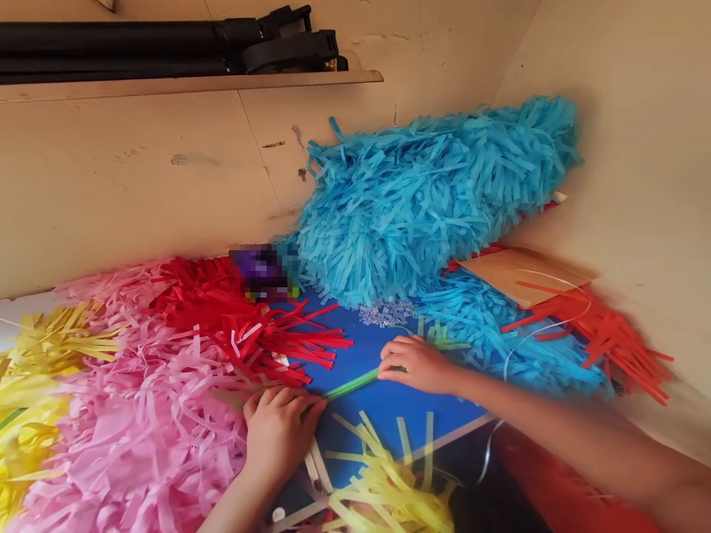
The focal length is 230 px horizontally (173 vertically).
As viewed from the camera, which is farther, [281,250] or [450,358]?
[281,250]

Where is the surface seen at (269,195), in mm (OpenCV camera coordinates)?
(-184, -203, 496)

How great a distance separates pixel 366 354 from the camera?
16.09 inches

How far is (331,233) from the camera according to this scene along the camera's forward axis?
459 millimetres

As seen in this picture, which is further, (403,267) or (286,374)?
(403,267)

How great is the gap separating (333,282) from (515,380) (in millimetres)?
371

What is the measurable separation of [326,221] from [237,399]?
1.365 ft

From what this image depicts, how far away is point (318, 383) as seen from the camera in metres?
0.37

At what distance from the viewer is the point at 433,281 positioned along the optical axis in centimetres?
50.3

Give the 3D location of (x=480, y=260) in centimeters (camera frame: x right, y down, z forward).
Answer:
(27.5, -1.7, 52.6)

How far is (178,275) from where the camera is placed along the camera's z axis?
1.596ft

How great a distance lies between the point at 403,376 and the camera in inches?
14.00

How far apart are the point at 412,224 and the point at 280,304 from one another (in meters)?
0.34

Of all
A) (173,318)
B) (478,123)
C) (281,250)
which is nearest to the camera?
(478,123)

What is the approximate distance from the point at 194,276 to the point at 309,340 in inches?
12.57

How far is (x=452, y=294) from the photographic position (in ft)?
1.59

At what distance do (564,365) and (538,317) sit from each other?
10.8 cm

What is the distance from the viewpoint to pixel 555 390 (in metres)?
0.37

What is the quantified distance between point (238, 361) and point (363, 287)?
27.0 centimetres

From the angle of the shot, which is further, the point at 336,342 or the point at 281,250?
the point at 281,250

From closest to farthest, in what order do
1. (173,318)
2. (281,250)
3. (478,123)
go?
(478,123) < (173,318) < (281,250)

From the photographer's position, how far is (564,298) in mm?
471

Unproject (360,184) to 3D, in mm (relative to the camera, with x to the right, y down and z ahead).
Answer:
(9, -199, 426)
